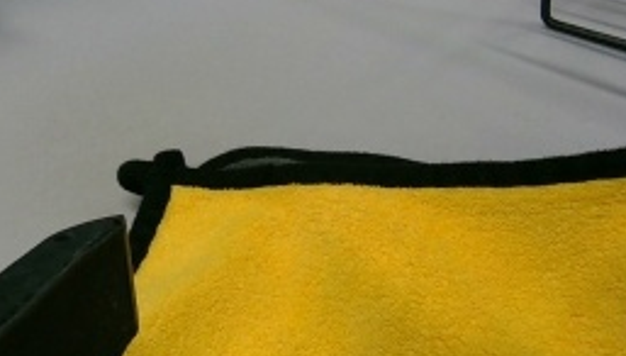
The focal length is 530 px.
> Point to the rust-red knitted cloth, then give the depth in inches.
rust-red knitted cloth not found
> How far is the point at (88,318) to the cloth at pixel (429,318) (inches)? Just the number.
4.0
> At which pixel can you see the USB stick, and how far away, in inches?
not in this picture
